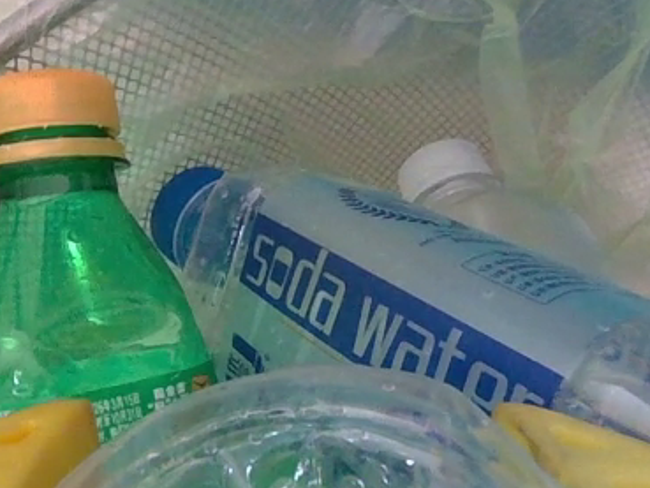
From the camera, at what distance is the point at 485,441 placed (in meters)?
0.075

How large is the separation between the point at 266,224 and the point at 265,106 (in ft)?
0.237

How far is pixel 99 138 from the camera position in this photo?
135 millimetres

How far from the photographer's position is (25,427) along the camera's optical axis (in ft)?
0.271

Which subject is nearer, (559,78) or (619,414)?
(619,414)

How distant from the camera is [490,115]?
0.707ft

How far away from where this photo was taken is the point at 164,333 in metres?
0.130

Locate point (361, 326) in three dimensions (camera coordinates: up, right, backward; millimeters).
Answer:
(-15, 7, -127)

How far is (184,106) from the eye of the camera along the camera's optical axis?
19.3 centimetres

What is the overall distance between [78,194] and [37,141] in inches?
0.50

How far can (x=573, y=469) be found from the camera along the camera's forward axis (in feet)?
0.250

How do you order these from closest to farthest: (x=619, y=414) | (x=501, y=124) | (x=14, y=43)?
1. (x=619, y=414)
2. (x=14, y=43)
3. (x=501, y=124)

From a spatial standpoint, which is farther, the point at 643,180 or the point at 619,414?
the point at 643,180

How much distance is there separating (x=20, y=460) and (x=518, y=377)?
0.069 metres

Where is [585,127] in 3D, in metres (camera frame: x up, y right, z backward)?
(0.035, 0.078, -0.210)

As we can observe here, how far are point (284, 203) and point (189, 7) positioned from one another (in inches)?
2.61

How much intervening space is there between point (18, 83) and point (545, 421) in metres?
0.110

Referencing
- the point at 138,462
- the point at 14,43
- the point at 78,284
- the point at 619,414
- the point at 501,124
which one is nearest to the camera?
the point at 138,462

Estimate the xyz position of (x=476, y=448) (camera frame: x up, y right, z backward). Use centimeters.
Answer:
(-2.1, 1.6, -7.4)

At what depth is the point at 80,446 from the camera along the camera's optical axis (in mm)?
87

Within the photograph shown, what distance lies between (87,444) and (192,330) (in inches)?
1.79

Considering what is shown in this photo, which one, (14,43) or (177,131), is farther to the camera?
(177,131)

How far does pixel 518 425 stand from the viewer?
0.289 feet
